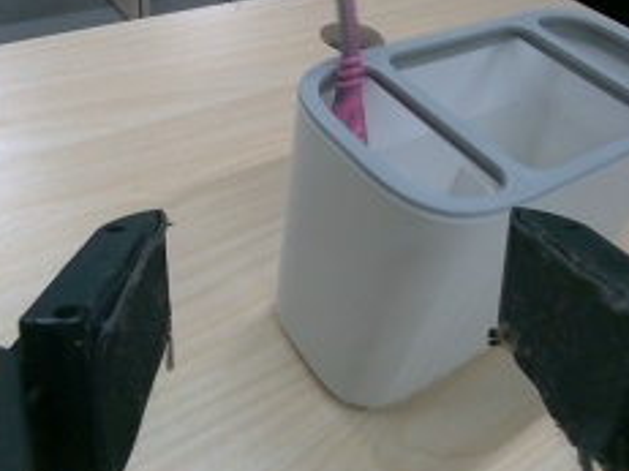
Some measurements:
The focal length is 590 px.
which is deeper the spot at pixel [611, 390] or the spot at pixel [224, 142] The spot at pixel [224, 142].
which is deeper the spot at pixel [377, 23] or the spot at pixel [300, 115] The spot at pixel [377, 23].
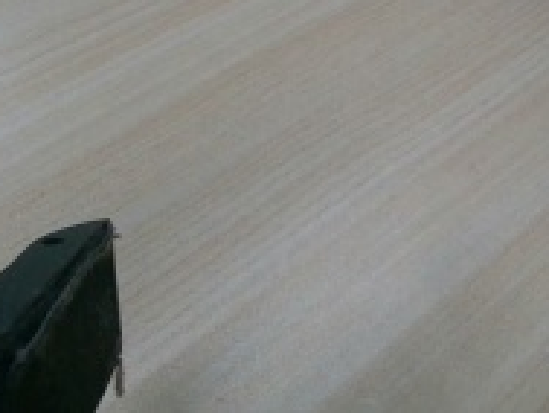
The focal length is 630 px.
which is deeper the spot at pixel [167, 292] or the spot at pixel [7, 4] The spot at pixel [7, 4].
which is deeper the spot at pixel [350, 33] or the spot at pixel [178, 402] The spot at pixel [350, 33].
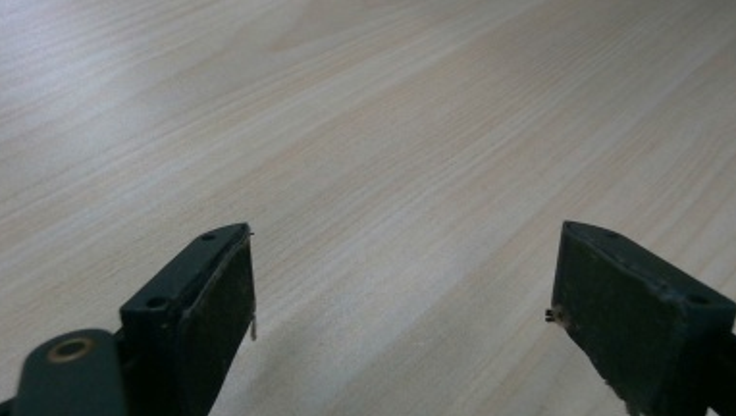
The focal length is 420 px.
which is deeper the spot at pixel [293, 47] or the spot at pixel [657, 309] The spot at pixel [293, 47].
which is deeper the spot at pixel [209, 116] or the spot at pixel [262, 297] The spot at pixel [209, 116].
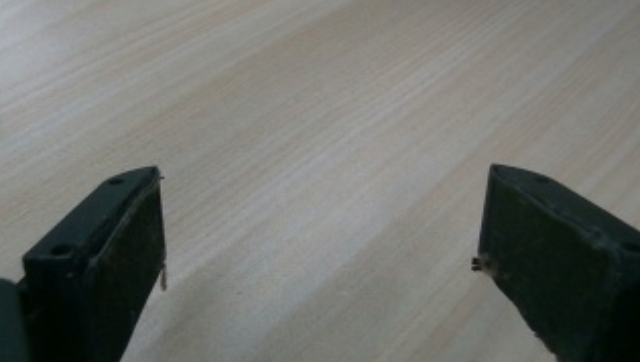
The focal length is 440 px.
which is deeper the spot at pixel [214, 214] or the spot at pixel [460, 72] The spot at pixel [460, 72].
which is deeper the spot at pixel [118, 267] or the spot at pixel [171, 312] The spot at pixel [171, 312].
